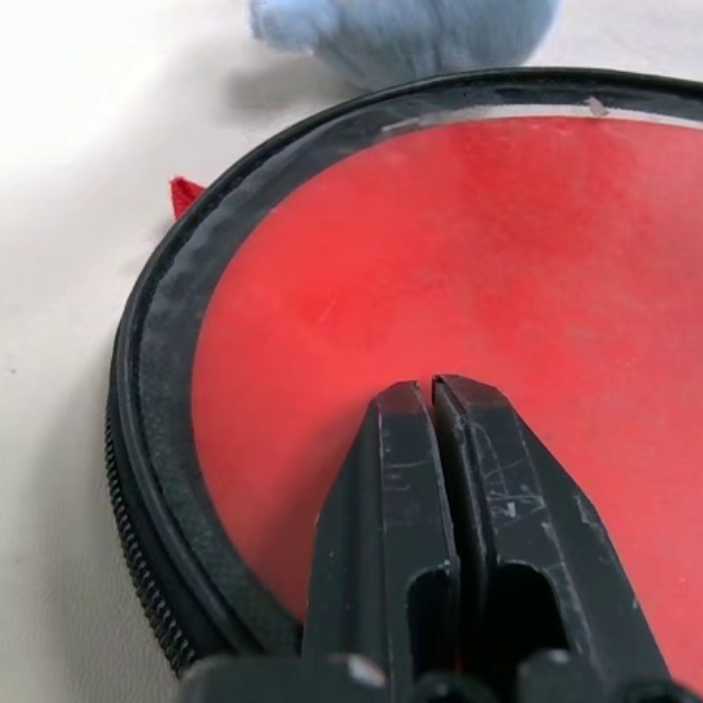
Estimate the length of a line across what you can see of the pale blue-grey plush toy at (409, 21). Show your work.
Real size: about 9.4 cm
Endpoints: (251, 21), (552, 21)
Apparent size = 552 - 251 = 301 px
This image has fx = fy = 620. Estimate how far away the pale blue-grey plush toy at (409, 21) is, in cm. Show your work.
Distance = focal length * real size / apparent size = 620 * 9.4 / 301 = 19.4 cm
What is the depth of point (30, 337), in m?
0.14
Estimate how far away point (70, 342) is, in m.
0.14
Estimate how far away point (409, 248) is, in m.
0.13
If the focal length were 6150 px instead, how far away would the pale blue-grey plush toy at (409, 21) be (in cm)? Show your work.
Distance = focal length * real size / apparent size = 6150 * 9.4 / 301 = 192.1 cm
